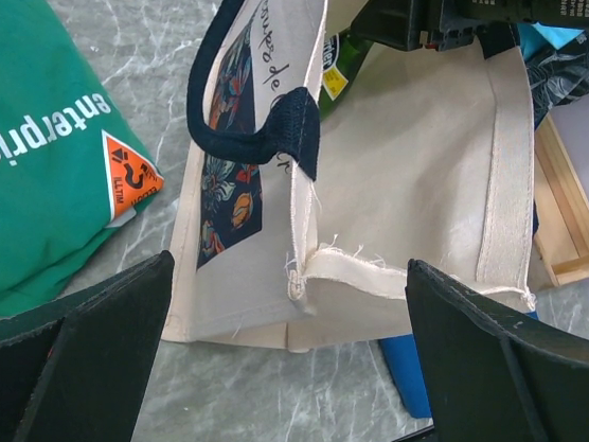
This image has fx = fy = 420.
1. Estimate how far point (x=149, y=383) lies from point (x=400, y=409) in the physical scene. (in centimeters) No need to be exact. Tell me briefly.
The 3D distance between point (x=400, y=409) and point (x=149, y=383) comes to 27 centimeters.
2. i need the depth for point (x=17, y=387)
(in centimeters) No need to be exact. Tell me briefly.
The camera is separated from point (x=17, y=387) by 7 centimeters.
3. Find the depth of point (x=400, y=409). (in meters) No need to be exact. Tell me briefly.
The distance between the lens and point (x=400, y=409) is 0.45 meters.
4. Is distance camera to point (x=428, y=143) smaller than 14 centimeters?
no
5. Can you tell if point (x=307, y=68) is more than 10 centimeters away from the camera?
yes
